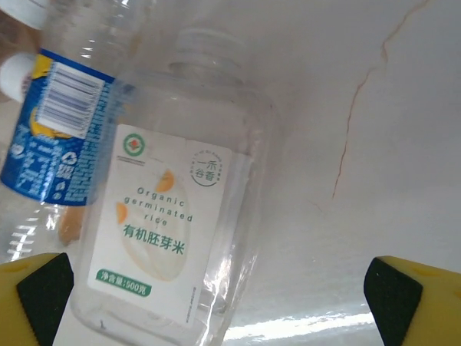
Would turning the camera right reduce the error in centring the barcode?
(a) no
(b) yes
-> a
Compared with the right side of the image, does the left side show less or more of the barcode?
(a) more
(b) less
-> a
